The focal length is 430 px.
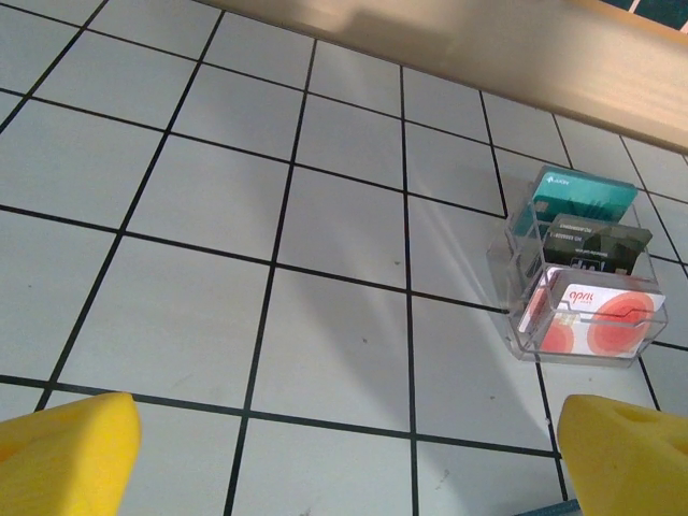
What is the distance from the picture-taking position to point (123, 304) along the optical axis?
0.811 ft

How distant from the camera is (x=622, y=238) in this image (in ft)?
1.031

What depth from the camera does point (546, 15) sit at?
1.526 feet

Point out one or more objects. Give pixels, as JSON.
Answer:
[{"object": "clear card stand", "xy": [575, 306]}]

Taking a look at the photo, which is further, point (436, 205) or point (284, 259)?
point (436, 205)

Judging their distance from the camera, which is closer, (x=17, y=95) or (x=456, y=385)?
(x=456, y=385)

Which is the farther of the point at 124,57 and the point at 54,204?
the point at 124,57

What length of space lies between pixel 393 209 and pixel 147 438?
23.8 cm

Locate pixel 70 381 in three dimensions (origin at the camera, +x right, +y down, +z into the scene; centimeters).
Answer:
(-14.1, 6.3, 21.8)

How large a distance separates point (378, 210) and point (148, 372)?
0.205m

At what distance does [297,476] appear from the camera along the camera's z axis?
22.3 centimetres

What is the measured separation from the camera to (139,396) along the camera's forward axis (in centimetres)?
22.3

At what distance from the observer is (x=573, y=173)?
0.310 metres

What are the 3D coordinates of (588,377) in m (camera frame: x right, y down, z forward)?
(0.183, 0.087, 0.312)

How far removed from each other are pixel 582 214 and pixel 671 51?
32.8 centimetres

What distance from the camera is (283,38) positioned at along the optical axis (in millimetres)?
444

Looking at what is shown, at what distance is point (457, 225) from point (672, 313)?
0.703ft

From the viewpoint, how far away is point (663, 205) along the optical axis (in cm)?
47.4
